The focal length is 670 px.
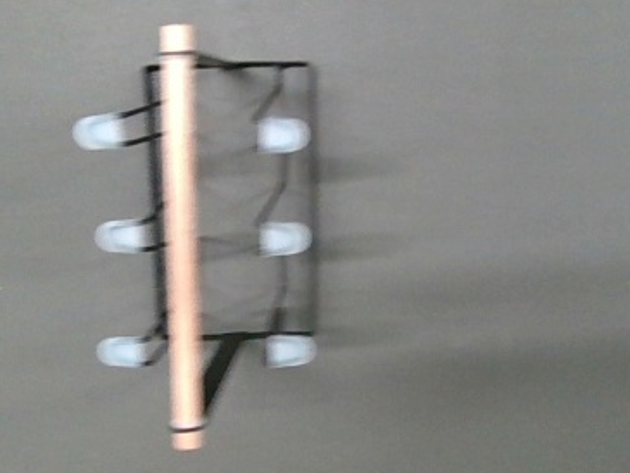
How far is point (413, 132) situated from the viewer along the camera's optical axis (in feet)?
1.78

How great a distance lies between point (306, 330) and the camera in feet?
1.89

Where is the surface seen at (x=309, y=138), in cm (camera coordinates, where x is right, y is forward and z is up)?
(-0.4, 54.7, 7.8)

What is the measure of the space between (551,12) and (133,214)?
37.2cm

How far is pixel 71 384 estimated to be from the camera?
592 millimetres

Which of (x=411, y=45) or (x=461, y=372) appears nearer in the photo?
(x=411, y=45)

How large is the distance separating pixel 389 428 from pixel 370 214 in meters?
0.19

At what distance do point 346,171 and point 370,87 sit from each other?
7.0cm

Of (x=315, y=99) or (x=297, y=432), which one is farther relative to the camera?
(x=297, y=432)

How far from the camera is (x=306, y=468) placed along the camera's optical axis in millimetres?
596

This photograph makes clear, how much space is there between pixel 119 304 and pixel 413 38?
32.8 centimetres

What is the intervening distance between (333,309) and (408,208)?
0.11m

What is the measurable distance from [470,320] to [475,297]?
2.0 cm

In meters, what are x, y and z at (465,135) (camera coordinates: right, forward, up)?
(0.122, 0.540, 0.081)

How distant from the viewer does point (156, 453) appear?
1.967 feet

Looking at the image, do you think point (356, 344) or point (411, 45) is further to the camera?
point (356, 344)

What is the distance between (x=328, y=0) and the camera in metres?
0.53

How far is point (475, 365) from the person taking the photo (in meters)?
0.57

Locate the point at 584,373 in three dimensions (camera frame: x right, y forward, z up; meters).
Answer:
(0.236, 0.569, -0.120)

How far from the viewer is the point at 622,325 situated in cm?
56.1

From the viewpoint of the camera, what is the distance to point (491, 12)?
52.4 centimetres
